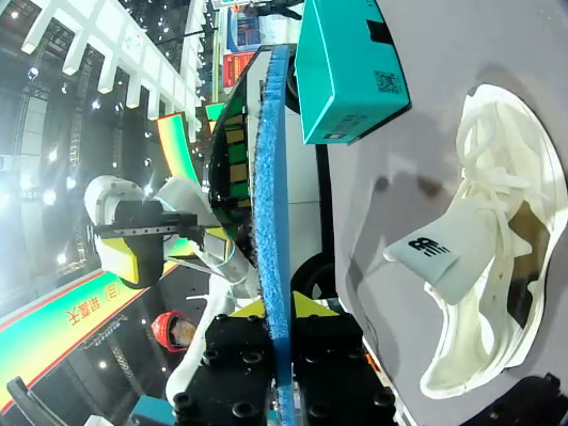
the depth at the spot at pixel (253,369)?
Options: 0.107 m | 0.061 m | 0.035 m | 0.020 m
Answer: 0.061 m
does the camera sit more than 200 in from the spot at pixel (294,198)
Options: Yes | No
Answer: No
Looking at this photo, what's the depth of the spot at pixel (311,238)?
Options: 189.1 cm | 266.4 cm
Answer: 266.4 cm
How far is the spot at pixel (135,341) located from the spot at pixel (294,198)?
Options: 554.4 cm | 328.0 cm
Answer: 554.4 cm
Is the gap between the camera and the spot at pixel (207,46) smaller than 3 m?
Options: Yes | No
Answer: No
